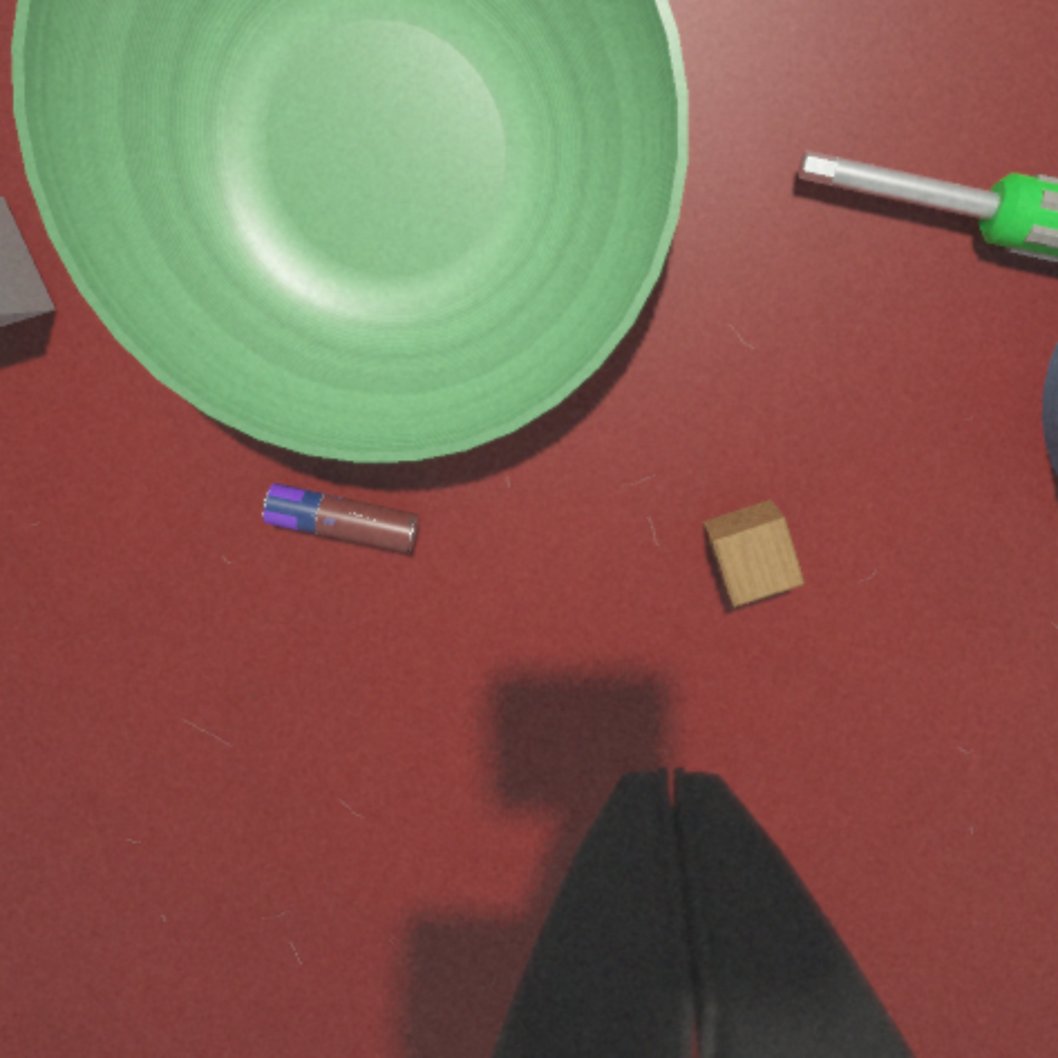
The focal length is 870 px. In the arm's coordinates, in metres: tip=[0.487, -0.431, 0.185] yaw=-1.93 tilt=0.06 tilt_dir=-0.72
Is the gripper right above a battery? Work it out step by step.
Battery: at (341, 517)
Going straight down, the gripper lands at: (616, 464)
Error right in the picture ≈ -0.094 m
Error up in the picture ≈ -0.016 m
Picture right, in the arm's axes = (cos(yaw), sin(yaw)) = (cos(-1.93), sin(-1.93)) = (-0.352, -0.936)
Picture up, in the arm's axes = (-sin(yaw), cos(yaw)) = (0.936, -0.352)
Move = error right × picture right + error up × picture up = -0.094 × (-0.352, -0.936) + (-0.016) × (0.936, -0.352) = (0.018, 0.094) m
Goal = tip + move = (0.487, -0.431) + (0.018, 0.094) = (0.505, -0.337) m
Length of the move = √(0.018² + 0.094²) = 0.096 m
Lined up (within 0.02 m)? 0.096 ≥ 0.02, so no
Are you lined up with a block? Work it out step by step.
Block: at (754, 553)
Going straight down, the gripper lands at: (616, 464)
Error right in the picture ≈ 0.046 m
Error up in the picture ≈ -0.025 m
Picture right, in the arm's axes = (cos(yaw), sin(yaw)) = (cos(-1.93), sin(-1.93)) = (-0.352, -0.936)
Picture up, in the arm's axes = (-sin(yaw), cos(yaw)) = (0.936, -0.352)
Move = error right × picture right + error up × picture up = 0.046 × (-0.352, -0.936) + (-0.025) × (0.936, -0.352) = (-0.040, -0.034) m
Goal = tip + move = (0.487, -0.431) + (-0.040, -0.034) = (0.447, -0.465) m
Length of the move = √((-0.040)² + (-0.034)²) = 0.052 m
Lined up (within 0.02 m)? 0.052 ≥ 0.02, so no
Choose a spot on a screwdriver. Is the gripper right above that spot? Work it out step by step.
Screwdriver: at (1007, 209)
Going straight down, the gripper lands at: (616, 464)
Error right in the picture ≈ 0.117 m
Error up in the picture ≈ 0.084 m
Picture right, in the arm's axes = (cos(yaw), sin(yaw)) = (cos(-1.93), sin(-1.93)) = (-0.352, -0.936)
Picture up, in the arm's axes = (-sin(yaw), cos(yaw)) = (0.936, -0.352)
Move = error right × picture right + error up × picture up = 0.117 × (-0.352, -0.936) + 0.084 × (0.936, -0.352) = (0.037, -0.139) m
Goal = tip + move = (0.487, -0.431) + (0.037, -0.139) = (0.524, -0.570) m
Length of the move = √(0.037² + (-0.139)²) = 0.144 m
Lined up (within 0.02 m)? 0.144 ≥ 0.02, so no
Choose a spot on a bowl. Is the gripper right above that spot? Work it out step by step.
Bowl: at (359, 193)
Going straight down, the gripper lands at: (616, 464)
Error right in the picture ≈ -0.083 m
Error up in the picture ≈ 0.087 m
Picture right, in the arm's axes = (cos(yaw), sin(yaw)) = (cos(-1.93), sin(-1.93)) = (-0.352, -0.936)
Picture up, in the arm's axes = (-sin(yaw), cos(yaw)) = (0.936, -0.352)
Move = error right × picture right + error up × picture up = -0.083 × (-0.352, -0.936) + 0.087 × (0.936, -0.352) = (0.111, 0.047) m
Goal = tip + move = (0.487, -0.431) + (0.111, 0.047) = (0.598, -0.384) m
Length of the move = √(0.111² + 0.047²) = 0.121 m
Lined up (within 0.02 m)? 0.121 ≥ 0.02, so no
